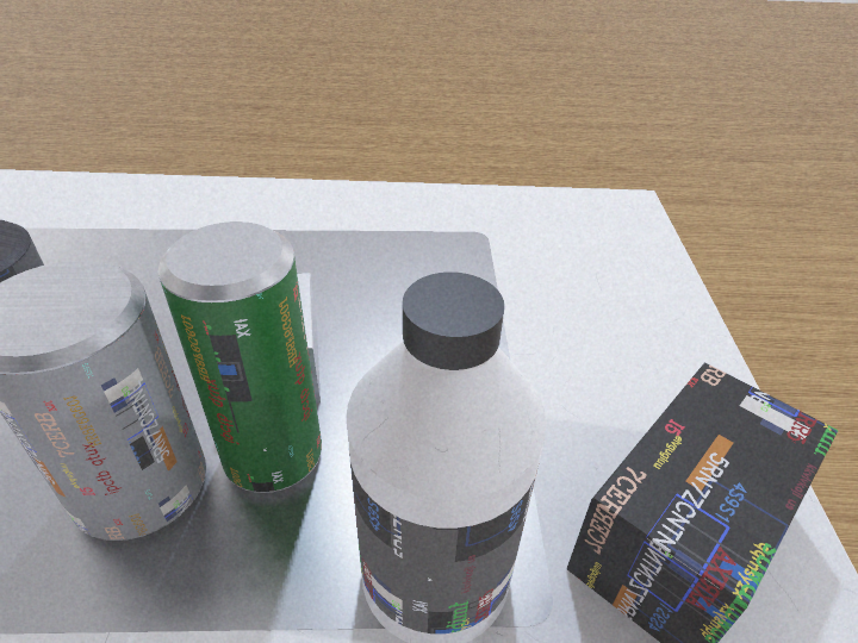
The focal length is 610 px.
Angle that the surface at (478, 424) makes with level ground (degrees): 56
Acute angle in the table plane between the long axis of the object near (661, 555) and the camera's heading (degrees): 41
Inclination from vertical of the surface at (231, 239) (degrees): 90
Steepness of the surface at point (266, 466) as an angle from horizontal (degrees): 90
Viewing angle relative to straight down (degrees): 49
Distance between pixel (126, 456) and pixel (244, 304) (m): 0.089
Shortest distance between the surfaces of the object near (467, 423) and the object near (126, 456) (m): 0.091
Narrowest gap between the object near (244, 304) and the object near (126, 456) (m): 0.008
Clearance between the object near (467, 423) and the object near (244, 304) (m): 0.048
